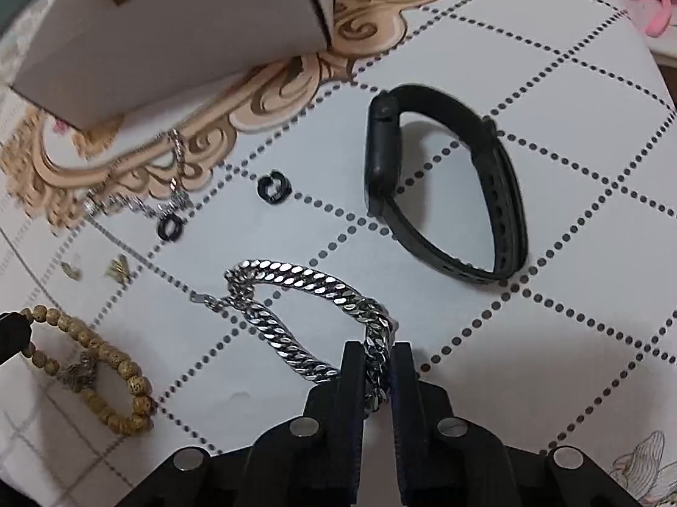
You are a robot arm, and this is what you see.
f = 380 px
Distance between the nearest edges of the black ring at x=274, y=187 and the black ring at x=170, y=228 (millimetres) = 40
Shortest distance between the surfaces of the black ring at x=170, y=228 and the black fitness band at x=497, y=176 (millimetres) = 90
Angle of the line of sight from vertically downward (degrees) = 18
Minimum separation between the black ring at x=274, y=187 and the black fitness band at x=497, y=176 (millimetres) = 40
